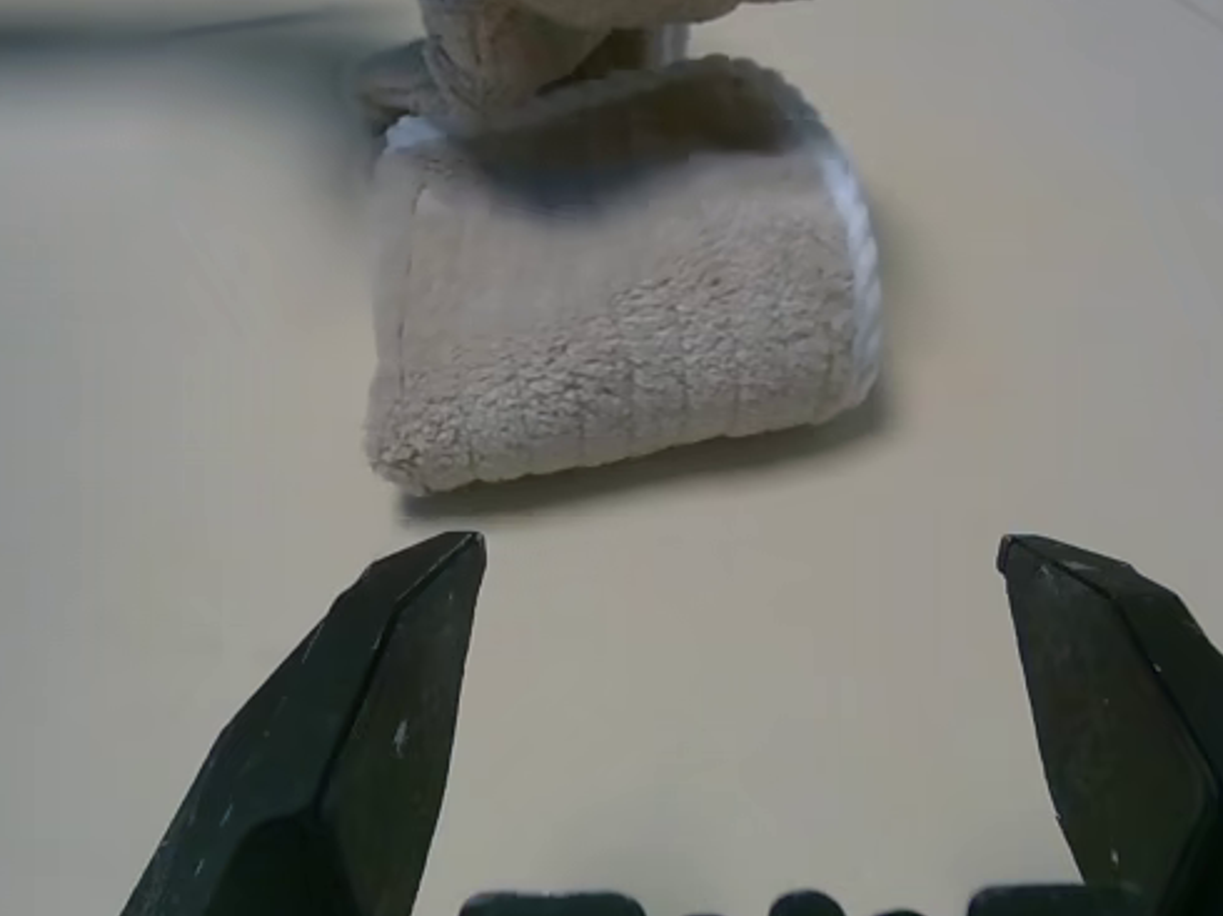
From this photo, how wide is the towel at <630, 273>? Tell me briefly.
The towel at <630, 273> is approximately 13.0 centimetres in width.

